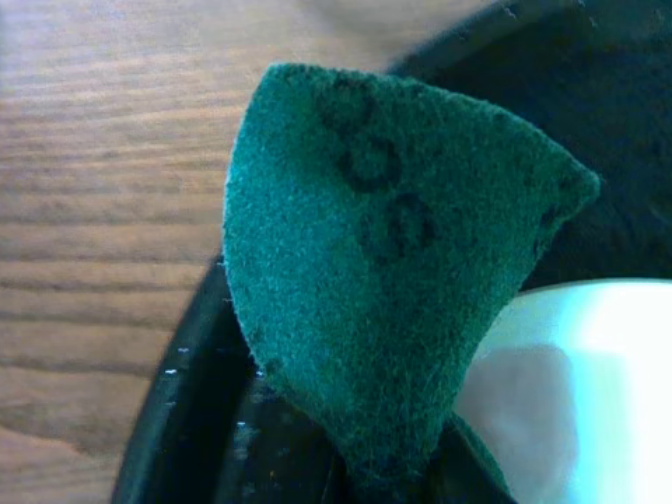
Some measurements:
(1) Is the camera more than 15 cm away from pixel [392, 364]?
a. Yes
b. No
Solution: b.
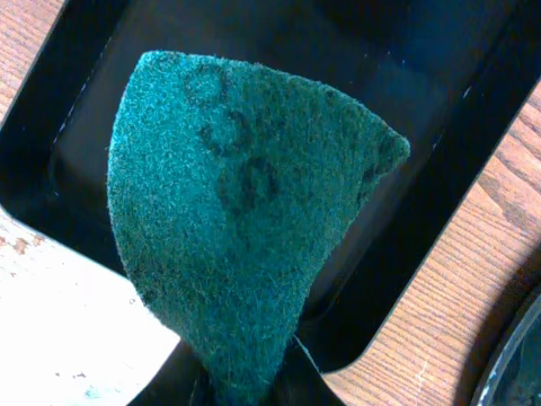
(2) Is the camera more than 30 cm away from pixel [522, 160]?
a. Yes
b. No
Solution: b.
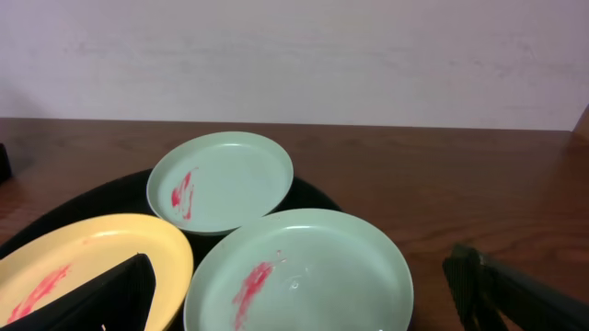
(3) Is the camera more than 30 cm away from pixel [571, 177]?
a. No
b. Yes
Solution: b.
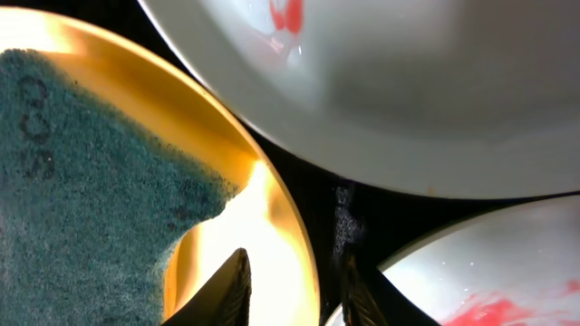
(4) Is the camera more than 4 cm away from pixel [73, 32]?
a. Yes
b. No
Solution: a.
